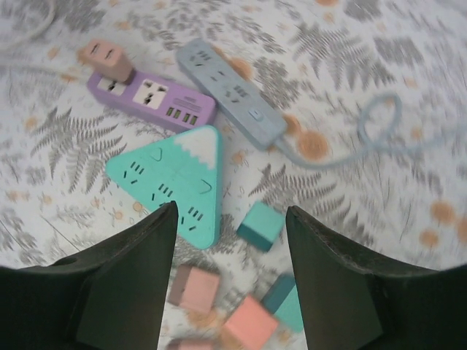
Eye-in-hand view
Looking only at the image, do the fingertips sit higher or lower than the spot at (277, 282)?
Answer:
The fingertips are higher in the image.
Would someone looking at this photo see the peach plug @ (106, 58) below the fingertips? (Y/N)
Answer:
N.
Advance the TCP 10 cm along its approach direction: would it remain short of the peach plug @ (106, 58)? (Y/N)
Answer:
Y
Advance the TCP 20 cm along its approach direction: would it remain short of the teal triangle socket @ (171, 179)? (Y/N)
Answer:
N
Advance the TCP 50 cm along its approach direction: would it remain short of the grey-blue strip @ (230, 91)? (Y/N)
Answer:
N
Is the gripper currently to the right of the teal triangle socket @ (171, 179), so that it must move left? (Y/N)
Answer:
Y
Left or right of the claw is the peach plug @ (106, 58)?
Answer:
Hmm, left.
